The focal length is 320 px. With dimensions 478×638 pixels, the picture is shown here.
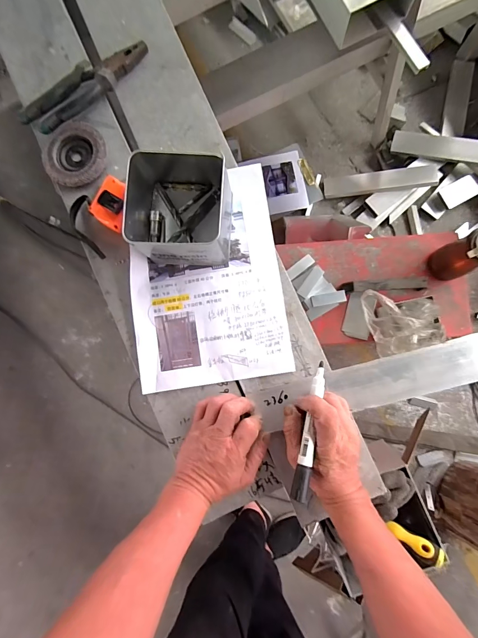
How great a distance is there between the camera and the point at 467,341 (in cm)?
42.3

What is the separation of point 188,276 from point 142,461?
0.875 meters

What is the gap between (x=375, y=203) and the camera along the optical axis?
1.104 meters

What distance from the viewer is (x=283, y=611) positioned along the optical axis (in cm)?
76.7

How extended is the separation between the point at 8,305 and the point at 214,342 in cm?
108.7

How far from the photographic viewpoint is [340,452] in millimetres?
356

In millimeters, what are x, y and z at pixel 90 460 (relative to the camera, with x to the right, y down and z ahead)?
(-508, 481, 1097)

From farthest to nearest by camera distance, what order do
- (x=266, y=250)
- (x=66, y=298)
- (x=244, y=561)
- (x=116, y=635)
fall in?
1. (x=66, y=298)
2. (x=244, y=561)
3. (x=266, y=250)
4. (x=116, y=635)

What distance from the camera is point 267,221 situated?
449 millimetres

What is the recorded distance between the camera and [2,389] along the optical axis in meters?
1.145

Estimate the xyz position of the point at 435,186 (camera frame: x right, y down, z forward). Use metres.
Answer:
(0.656, -0.442, 1.076)

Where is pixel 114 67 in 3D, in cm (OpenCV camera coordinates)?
(-18.3, -37.0, 47.4)

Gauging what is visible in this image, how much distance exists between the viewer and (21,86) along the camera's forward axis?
0.499m

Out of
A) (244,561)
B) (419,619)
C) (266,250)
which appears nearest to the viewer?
(419,619)

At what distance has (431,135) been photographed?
3.552ft

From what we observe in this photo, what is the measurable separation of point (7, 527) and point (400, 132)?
1900 millimetres

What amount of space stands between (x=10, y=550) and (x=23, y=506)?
0.435ft

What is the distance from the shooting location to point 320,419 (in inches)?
13.63

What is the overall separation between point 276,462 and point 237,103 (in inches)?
37.23

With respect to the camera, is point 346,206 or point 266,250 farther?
point 346,206

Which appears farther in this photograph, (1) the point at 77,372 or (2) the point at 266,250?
(1) the point at 77,372

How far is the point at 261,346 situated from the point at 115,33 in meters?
0.529

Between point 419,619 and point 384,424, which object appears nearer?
point 419,619
